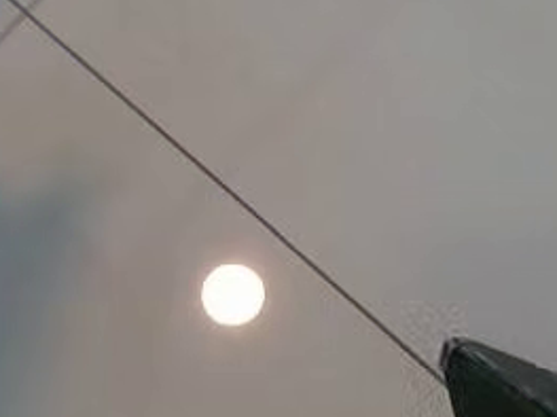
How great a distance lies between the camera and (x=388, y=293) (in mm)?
682

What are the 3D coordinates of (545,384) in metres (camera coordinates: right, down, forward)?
(0.028, 0.019, 0.097)

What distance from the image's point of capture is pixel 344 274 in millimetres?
689

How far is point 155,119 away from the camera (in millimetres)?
749

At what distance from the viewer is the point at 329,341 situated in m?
0.673

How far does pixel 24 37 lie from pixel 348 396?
43.2 cm

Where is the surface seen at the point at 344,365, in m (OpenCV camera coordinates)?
(0.048, 0.119, 0.667)

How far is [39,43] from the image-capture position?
77.5 cm

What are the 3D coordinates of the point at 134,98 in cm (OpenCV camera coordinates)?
(-12.8, -9.8, 75.8)

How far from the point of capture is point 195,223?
0.713 metres

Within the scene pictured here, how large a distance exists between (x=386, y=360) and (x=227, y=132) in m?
0.231

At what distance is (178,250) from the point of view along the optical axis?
707 millimetres

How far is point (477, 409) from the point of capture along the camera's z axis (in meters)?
0.106

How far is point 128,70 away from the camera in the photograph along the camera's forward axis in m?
0.767
